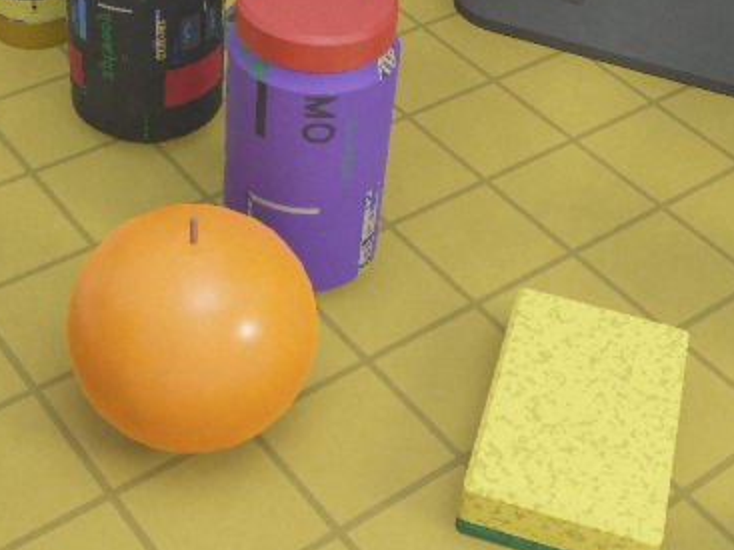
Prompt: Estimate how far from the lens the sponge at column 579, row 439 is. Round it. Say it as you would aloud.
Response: Forty-four centimetres.

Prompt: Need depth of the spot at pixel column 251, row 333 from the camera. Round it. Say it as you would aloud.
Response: Forty-one centimetres.

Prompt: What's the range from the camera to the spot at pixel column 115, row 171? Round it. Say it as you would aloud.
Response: Fifty-six centimetres.

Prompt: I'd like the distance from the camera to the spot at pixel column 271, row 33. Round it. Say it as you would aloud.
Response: Forty-three centimetres.

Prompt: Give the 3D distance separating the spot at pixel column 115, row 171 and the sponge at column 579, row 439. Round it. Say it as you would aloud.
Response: Twenty-three centimetres.

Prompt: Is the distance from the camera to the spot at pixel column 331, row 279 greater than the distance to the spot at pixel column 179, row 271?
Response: Yes.

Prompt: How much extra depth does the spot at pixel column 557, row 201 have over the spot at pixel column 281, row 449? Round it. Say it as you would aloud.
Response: Eleven centimetres.

